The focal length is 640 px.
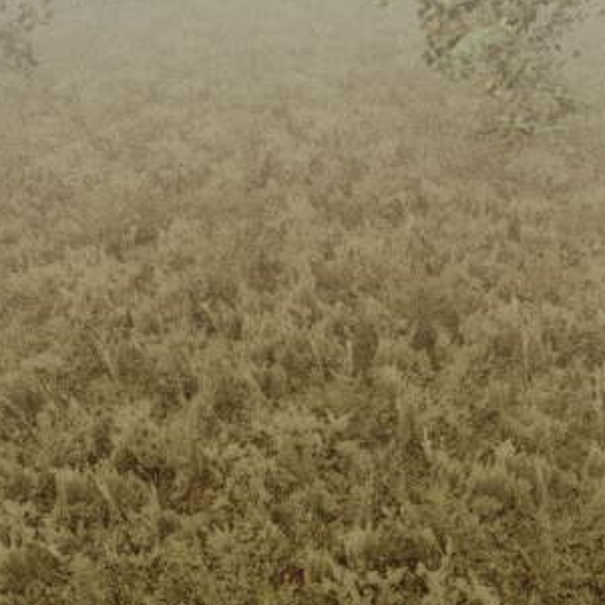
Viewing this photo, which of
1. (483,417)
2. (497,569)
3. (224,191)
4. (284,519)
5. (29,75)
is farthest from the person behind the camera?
(29,75)

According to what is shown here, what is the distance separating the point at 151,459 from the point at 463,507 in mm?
2100

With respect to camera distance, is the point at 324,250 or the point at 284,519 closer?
the point at 284,519

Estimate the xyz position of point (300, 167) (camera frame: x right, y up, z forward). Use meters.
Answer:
(-0.02, 1.56, 7.21)

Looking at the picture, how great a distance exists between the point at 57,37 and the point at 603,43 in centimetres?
1016

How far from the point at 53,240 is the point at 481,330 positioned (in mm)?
4264

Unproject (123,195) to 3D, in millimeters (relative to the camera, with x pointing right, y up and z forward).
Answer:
(-1763, 1092, 6408)

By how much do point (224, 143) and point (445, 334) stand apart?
4.15m

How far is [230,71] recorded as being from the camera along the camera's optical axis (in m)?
9.56

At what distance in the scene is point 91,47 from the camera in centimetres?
1139

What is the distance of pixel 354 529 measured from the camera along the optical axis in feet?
12.8

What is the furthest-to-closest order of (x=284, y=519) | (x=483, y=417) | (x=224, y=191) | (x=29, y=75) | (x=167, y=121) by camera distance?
1. (x=29, y=75)
2. (x=167, y=121)
3. (x=224, y=191)
4. (x=483, y=417)
5. (x=284, y=519)

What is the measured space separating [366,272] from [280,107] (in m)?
4.04

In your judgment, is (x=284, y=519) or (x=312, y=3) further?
(x=312, y=3)

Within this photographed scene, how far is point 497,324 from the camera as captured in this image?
205 inches

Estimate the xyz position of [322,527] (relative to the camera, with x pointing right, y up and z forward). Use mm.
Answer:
(139, -1332, 4285)

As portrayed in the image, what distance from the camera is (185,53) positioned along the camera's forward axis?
33.4ft

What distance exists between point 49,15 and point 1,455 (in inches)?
310

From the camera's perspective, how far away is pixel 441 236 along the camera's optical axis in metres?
5.96

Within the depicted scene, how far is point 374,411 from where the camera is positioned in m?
4.90

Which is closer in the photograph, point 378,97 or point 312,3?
point 378,97

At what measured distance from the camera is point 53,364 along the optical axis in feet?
16.4

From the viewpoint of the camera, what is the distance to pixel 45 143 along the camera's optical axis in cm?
838
